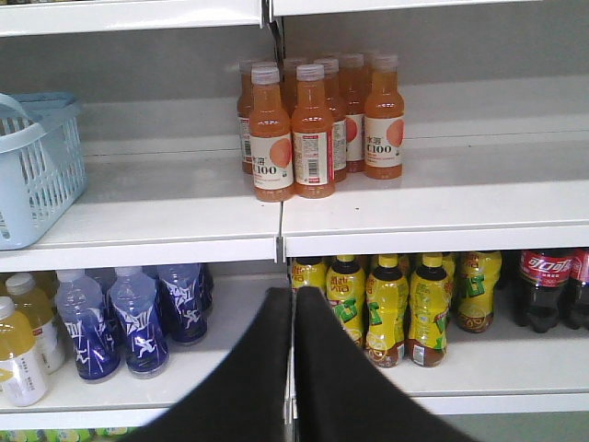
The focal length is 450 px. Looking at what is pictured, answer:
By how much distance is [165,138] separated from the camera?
0.908 metres

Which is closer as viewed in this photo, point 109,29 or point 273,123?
point 109,29

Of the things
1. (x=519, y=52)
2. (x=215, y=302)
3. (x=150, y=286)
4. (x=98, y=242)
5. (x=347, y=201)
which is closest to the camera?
(x=98, y=242)

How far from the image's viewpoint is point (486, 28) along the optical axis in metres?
0.815

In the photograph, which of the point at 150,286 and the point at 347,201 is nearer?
the point at 347,201

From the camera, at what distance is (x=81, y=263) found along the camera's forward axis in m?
0.620

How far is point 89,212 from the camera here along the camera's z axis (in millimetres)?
710

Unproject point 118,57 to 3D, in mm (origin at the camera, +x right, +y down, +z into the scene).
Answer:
(-322, -277, 846)

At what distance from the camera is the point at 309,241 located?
2.009ft

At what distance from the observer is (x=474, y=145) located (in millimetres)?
898

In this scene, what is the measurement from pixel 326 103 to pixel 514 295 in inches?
20.89

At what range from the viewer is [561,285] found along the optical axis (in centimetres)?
78.8

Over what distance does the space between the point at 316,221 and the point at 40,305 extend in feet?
1.611

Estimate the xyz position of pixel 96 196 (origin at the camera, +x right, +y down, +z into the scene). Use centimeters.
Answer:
(-32.8, -1.8, 76.6)

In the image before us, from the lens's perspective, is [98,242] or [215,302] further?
[215,302]

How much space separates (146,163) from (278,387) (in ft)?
2.919

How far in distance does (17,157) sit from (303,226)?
370 mm

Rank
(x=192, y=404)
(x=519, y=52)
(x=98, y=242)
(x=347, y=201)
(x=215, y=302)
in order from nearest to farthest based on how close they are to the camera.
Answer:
1. (x=192, y=404)
2. (x=98, y=242)
3. (x=347, y=201)
4. (x=519, y=52)
5. (x=215, y=302)

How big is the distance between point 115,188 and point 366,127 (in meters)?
0.444

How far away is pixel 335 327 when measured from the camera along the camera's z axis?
0.310 ft

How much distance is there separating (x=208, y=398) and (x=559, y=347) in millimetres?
899

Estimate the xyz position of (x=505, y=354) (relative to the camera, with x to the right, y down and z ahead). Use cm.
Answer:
(36.7, 25.4, 79.0)

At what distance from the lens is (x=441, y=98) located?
0.871 m
